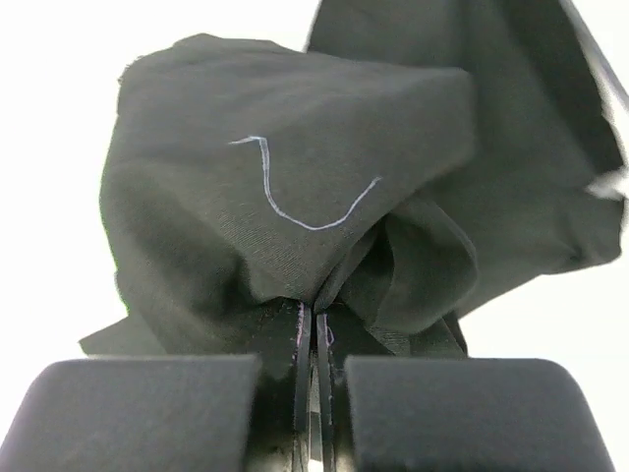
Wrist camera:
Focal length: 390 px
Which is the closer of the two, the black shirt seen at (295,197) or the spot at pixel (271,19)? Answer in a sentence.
Pretty sure it's the black shirt seen at (295,197).

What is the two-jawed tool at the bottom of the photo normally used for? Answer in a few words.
Grasping and holding objects

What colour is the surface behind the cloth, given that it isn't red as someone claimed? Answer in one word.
White

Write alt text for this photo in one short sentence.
A gripper holds a bunched-up piece of dark fabric over a white surface.

